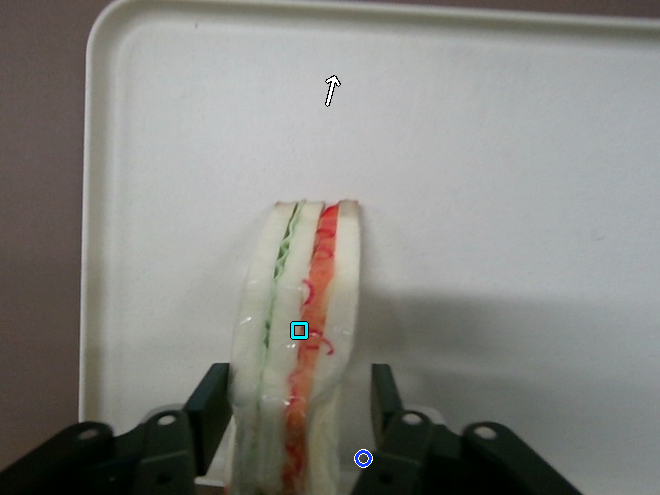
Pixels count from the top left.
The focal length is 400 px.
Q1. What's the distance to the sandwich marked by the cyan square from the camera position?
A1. About 144 millimeters.

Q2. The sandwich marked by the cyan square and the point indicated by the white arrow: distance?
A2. About 139 millimeters.

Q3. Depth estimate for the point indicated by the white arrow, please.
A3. The camera is 212 millimeters from the point indicated by the white arrow.

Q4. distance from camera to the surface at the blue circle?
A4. The camera is 229 millimeters from the surface at the blue circle.

